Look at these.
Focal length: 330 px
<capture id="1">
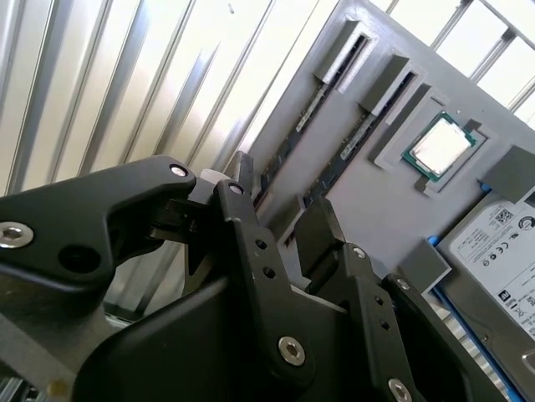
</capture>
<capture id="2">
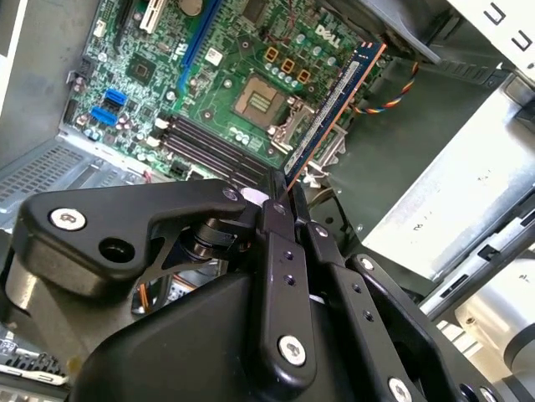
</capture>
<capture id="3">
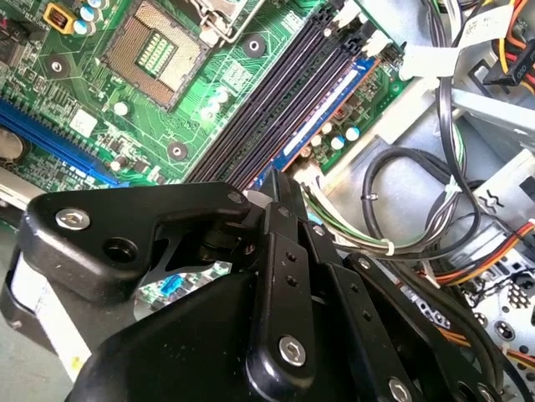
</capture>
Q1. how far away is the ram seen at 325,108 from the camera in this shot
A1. 168 millimetres

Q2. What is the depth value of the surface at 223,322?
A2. 70 millimetres

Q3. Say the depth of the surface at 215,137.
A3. 196 millimetres

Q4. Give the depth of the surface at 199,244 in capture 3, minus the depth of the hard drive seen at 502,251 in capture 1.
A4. -115 millimetres

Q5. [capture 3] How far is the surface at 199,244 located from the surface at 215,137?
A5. 104 millimetres

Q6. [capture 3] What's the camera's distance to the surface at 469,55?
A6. 187 millimetres

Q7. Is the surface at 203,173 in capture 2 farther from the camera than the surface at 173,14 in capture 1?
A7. yes

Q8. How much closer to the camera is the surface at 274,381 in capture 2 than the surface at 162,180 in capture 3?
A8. 152 millimetres

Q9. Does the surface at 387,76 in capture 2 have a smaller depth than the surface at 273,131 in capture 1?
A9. no

